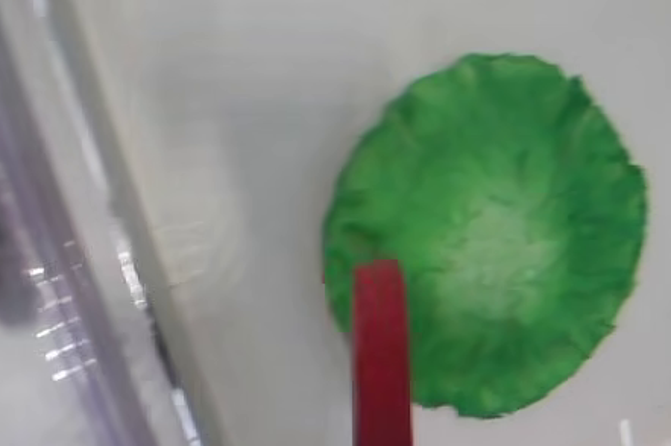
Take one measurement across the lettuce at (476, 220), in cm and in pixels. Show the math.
Actual span: about 11.5 cm
Edges: (377, 122), (601, 342)
Span in pixels = sqrt((601 - 377)^2 + (342 - 122)^2) = 314 px
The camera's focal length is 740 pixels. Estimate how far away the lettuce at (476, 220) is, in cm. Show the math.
Distance from the camera = focal length * actual span / span in pixels = 740 * 11.5 / 314 = 27.1 cm
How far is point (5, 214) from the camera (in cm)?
23.6
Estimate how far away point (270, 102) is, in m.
0.252
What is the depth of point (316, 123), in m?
0.256
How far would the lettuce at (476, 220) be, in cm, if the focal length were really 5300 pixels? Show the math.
Distance from the camera = focal length * actual span / span in pixels = 5300 * 11.5 / 314 = 194.1 cm
